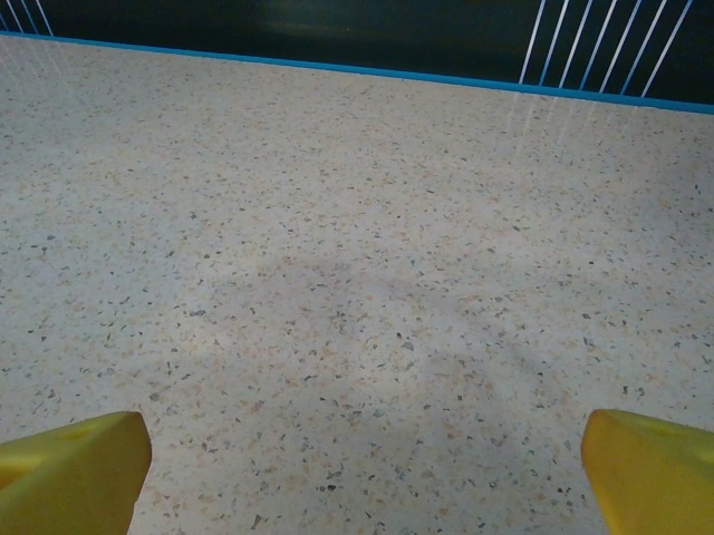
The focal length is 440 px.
sensor-to-pixel (x=100, y=79) distance (mm):
380
pixel (x=119, y=464) range from camera (mm):
84
pixel (x=177, y=400) depth (from camera) (mm):
179
range to pixel (x=607, y=359) (mm):
196
